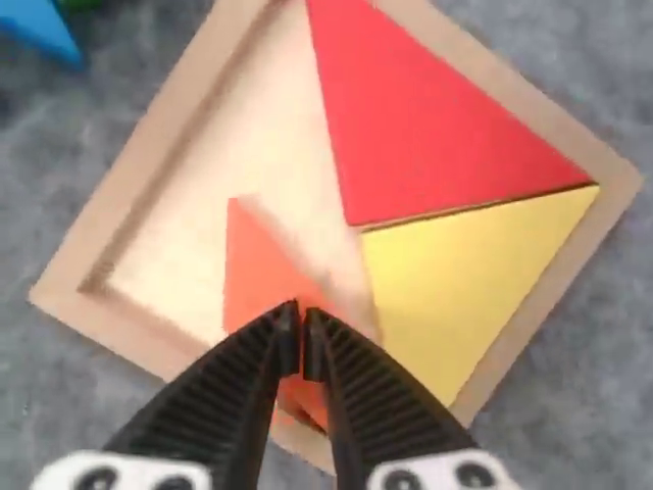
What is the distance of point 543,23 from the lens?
133 millimetres

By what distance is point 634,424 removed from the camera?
150mm

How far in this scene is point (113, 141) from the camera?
123mm

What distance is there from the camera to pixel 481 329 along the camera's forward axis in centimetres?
13.6

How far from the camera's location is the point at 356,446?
81mm

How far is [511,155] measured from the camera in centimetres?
13.1

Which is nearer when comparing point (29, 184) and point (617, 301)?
point (29, 184)

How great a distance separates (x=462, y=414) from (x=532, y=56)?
10.7cm

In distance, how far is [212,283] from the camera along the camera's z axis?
0.422ft

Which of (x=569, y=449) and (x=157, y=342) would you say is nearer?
(x=157, y=342)

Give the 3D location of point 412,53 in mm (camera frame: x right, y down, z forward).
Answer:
(25, -50, 126)

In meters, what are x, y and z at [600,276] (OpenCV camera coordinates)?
(0.085, 0.012, 0.142)

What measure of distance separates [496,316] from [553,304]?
18 millimetres

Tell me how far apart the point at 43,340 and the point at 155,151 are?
0.061 metres

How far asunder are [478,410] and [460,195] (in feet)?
0.214

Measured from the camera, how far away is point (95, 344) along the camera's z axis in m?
0.130

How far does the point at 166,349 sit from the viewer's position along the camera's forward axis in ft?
0.414

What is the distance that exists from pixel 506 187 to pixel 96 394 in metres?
0.130

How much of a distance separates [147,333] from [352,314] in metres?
0.057

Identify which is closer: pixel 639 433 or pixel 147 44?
pixel 147 44

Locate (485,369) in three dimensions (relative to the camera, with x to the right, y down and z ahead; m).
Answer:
(0.049, 0.039, 0.138)
